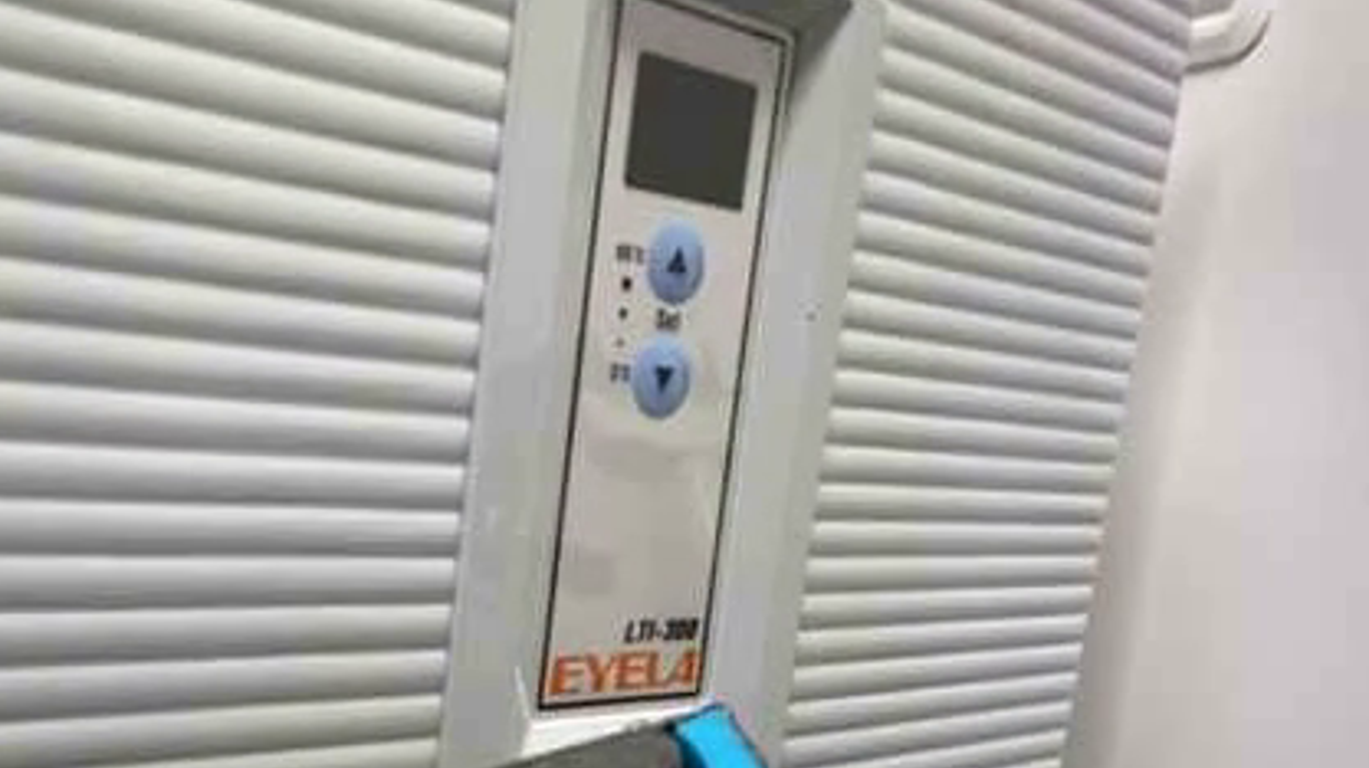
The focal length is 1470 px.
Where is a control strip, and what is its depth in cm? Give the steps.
Position in the image: (677, 457)
Endpoints: (627, 700), (704, 11)
Span in pixels = sqrt((704 - 627)**2 + (700 - 11)**2) = 693 px
Physical span ~ 11.1 cm
Depth = focal length * physical span / span in pixels = 1470 * 11.1 / 693 = 23.5 cm
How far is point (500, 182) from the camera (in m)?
0.21
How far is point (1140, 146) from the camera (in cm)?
30.9
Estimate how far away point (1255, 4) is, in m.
0.35
